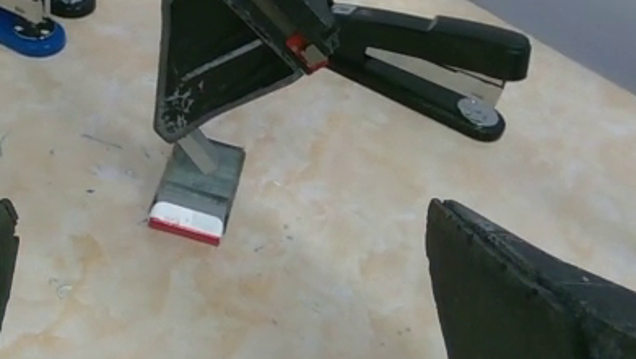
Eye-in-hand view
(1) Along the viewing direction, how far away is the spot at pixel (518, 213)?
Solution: 45.0 centimetres
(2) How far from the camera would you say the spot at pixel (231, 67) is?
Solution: 30.1 centimetres
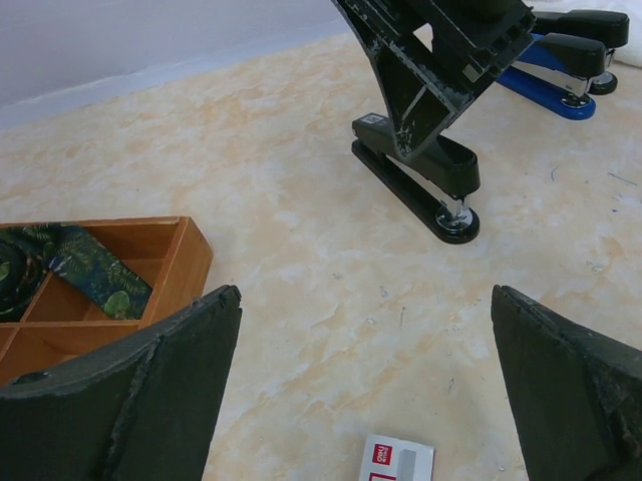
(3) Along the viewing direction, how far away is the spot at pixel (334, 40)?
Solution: 56.1 centimetres
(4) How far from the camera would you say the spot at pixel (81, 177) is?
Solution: 46.4 centimetres
